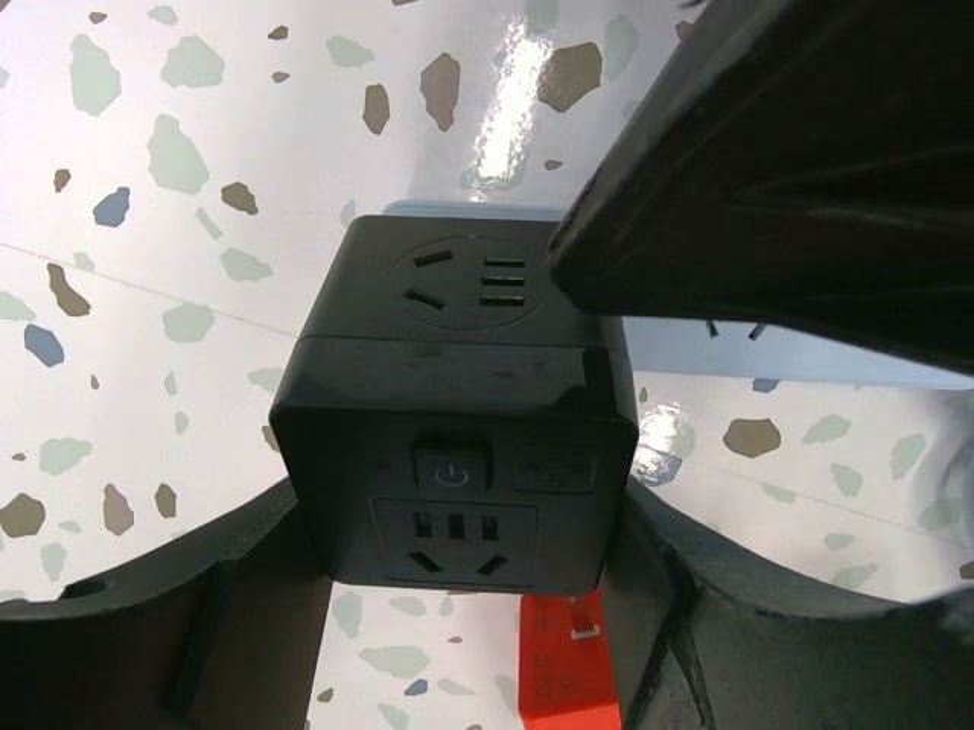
In the real world, how wide is the black cube adapter at pixel column 457, row 403? Use cm. Digits only. 5.6
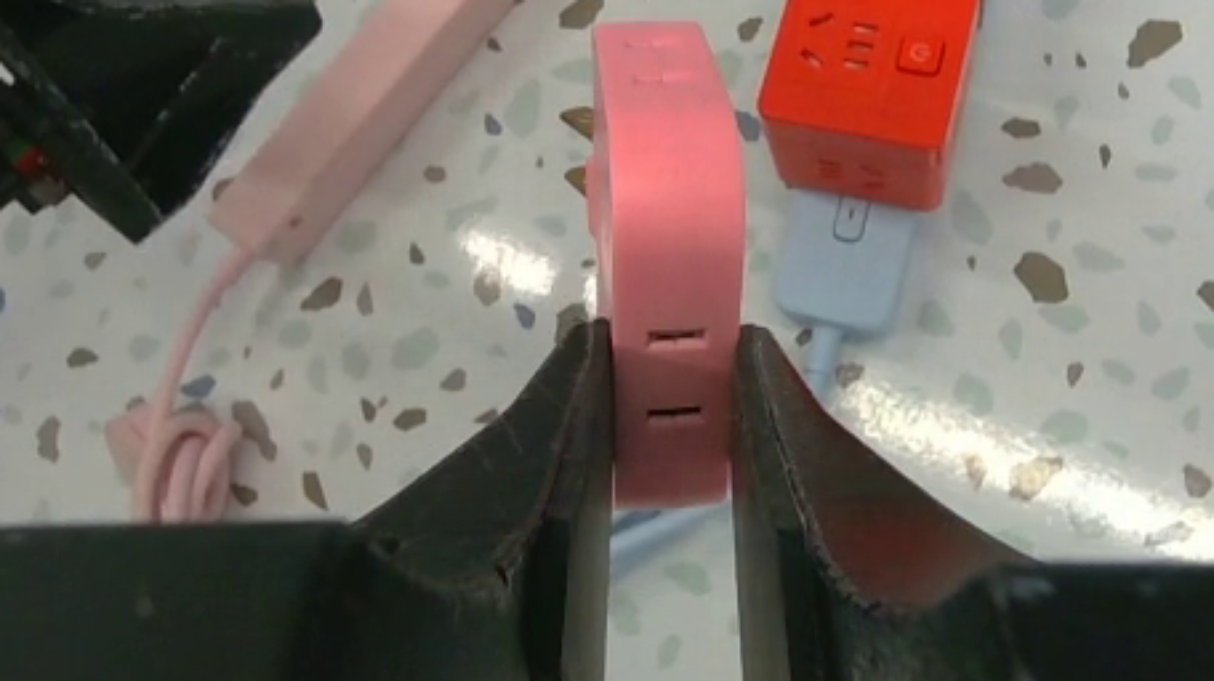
In the real world, how wide is the pink plug block at pixel column 669, row 171? Use cm. Digits only. 1.7
